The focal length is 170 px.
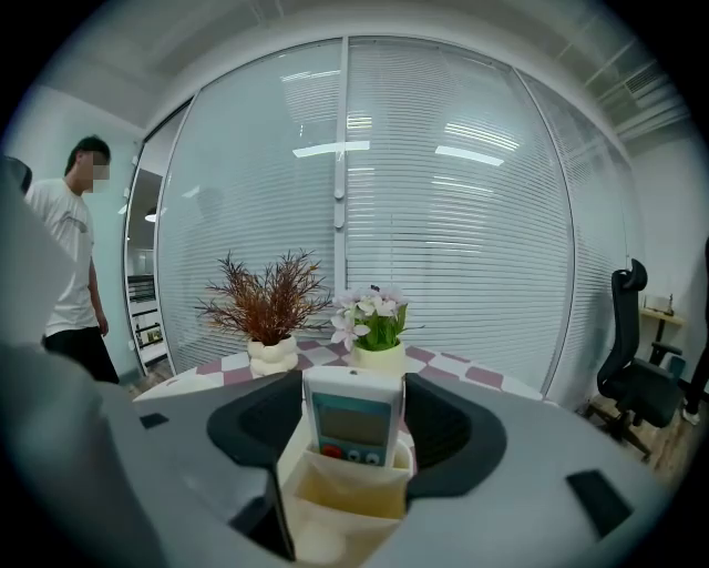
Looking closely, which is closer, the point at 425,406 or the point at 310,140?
the point at 425,406

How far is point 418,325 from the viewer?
20.73 inches

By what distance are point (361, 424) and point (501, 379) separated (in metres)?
0.387

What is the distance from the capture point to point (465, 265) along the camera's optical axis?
0.492 metres

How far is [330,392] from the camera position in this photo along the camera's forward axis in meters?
0.081

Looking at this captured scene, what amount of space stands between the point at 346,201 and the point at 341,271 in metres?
0.228

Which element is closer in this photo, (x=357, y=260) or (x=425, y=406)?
(x=425, y=406)

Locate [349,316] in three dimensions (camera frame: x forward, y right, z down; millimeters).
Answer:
(301, -9, 49)

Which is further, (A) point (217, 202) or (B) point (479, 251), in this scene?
(A) point (217, 202)

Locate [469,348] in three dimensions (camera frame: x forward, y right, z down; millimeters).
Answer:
(518, 414, 214)

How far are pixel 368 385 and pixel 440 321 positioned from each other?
1.722 feet

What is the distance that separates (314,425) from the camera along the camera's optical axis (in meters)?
0.084

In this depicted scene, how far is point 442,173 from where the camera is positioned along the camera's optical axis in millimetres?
463

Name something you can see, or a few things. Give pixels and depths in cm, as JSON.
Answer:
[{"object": "white rectangular remote control", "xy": [351, 421], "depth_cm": 8.0}]

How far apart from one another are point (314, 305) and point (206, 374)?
0.306 meters

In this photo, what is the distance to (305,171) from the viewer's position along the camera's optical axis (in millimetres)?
508

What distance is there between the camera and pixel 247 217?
54.3 cm

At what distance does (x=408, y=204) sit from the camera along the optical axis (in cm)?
48.9
